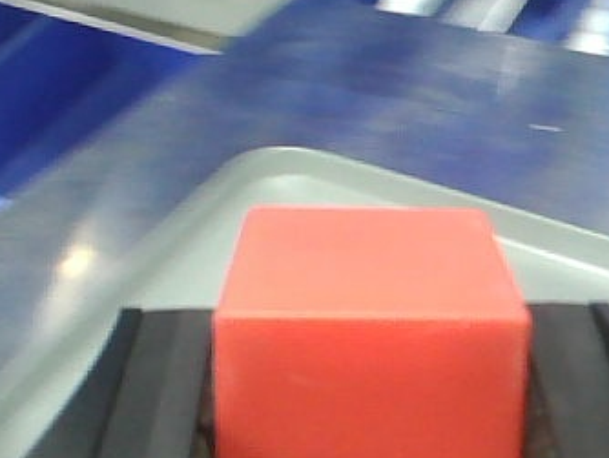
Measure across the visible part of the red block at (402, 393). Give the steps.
Real size ≈ 3.5 cm
Edge pixels: (216, 393), (524, 393)
Apparent size = 524 - 216 = 308 px
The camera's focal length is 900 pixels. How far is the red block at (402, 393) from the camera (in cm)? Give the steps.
Distance from the camera = focal length × real size / apparent size = 900 × 3.5 / 308 = 10.2 cm
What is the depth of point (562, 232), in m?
0.48
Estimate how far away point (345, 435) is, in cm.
10.1
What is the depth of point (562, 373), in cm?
10.8
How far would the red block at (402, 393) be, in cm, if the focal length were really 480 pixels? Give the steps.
Distance from the camera = focal length × real size / apparent size = 480 × 3.5 / 308 = 5.5 cm
